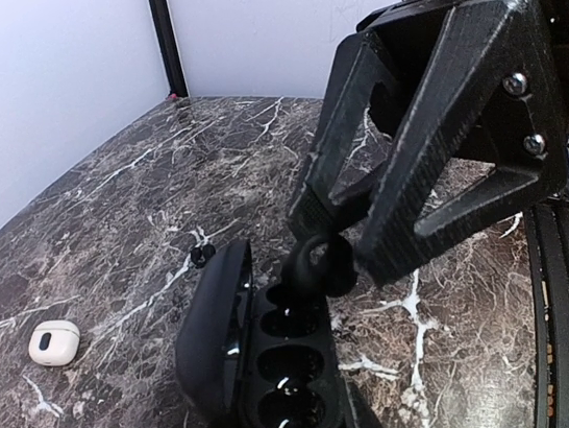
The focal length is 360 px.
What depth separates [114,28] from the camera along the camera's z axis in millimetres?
626

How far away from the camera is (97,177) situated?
52.5 centimetres

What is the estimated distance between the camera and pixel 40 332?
26.4 centimetres

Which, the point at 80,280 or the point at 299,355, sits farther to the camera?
the point at 80,280

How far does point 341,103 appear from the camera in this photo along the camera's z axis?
0.114m

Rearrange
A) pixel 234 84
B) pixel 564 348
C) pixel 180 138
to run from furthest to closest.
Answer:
1. pixel 234 84
2. pixel 180 138
3. pixel 564 348

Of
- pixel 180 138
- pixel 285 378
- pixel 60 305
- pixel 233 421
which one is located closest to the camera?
pixel 233 421

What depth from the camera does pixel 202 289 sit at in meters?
0.090

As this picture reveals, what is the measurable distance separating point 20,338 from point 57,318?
5.2 cm

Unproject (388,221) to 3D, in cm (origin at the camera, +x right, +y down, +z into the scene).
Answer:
(2.4, 0.2, 8.1)

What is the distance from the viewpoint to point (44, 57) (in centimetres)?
50.0

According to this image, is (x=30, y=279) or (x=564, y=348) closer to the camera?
(x=564, y=348)

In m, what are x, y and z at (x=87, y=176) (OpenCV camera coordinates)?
(-0.330, -0.061, 0.535)

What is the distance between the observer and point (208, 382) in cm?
6.5

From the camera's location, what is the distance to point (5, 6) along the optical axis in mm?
397

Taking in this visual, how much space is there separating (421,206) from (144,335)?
0.278 m

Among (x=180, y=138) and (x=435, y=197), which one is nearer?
(x=435, y=197)

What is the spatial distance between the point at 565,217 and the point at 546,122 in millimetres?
340

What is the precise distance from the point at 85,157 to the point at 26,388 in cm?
47.0

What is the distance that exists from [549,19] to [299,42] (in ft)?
2.175

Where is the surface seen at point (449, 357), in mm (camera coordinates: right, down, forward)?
(124, 108, 235)

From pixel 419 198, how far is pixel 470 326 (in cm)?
22.5

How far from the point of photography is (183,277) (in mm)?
336
